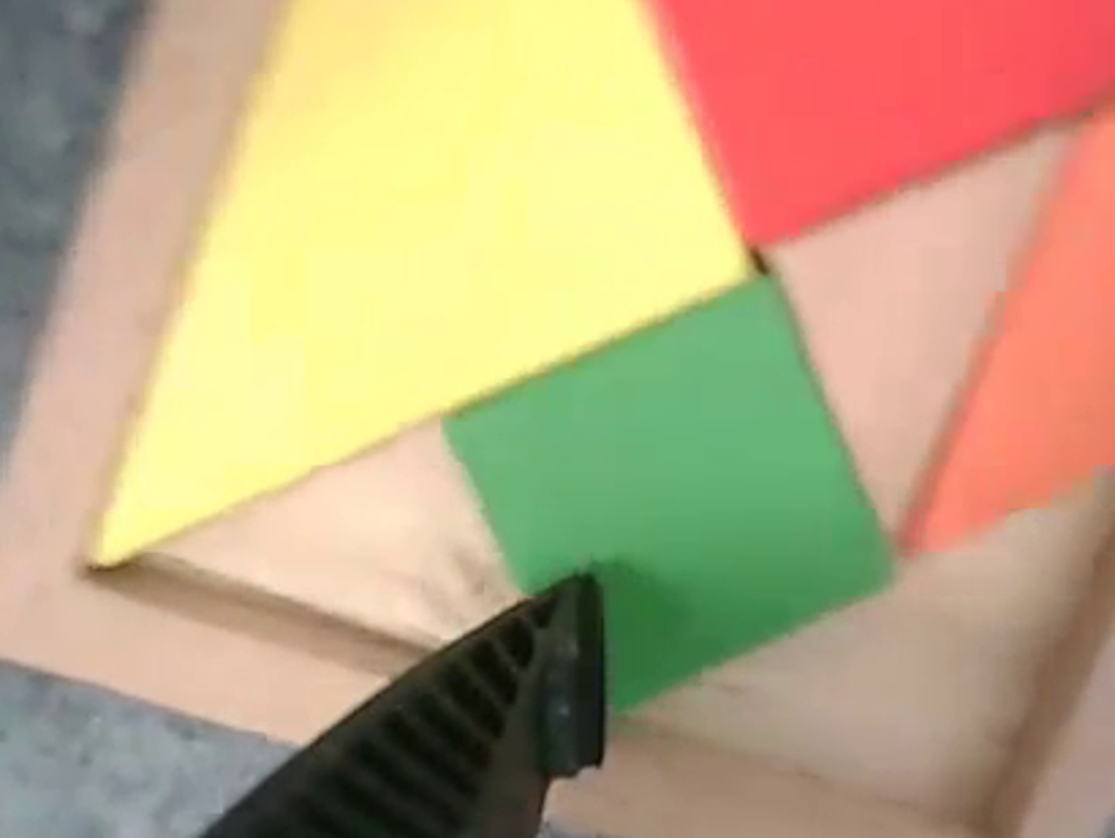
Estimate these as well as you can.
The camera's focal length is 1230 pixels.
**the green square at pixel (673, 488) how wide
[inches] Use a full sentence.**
The green square at pixel (673, 488) has a width of 1.6 in.

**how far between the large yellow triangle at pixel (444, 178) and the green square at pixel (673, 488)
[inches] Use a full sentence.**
In the real scene, the large yellow triangle at pixel (444, 178) and the green square at pixel (673, 488) are separated by 1.6 in, point to point.

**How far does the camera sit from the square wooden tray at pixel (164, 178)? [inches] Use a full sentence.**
The depth of the square wooden tray at pixel (164, 178) is 4.9 in.

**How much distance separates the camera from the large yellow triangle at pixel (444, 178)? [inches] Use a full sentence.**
The depth of the large yellow triangle at pixel (444, 178) is 5.0 in.

